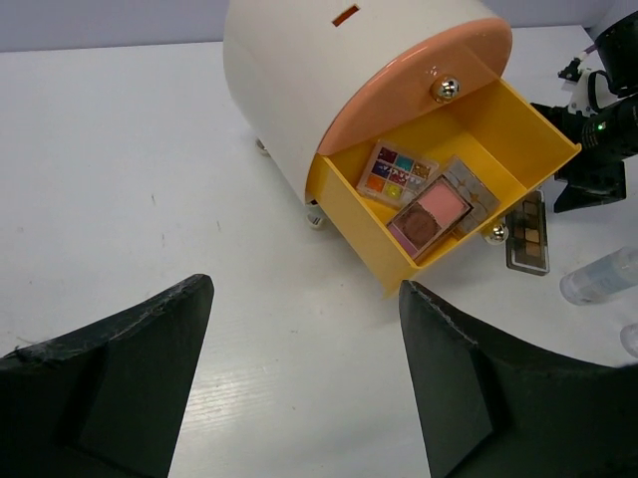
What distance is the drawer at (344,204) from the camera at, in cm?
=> ~32.8 centimeters
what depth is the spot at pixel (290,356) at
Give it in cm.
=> ~41.2 centimeters
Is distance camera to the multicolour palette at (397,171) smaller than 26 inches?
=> Yep
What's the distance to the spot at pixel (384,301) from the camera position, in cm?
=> ~45.2 centimeters
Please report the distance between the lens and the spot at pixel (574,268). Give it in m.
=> ~0.507 meters
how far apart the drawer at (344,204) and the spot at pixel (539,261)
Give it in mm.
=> ~317 millimeters
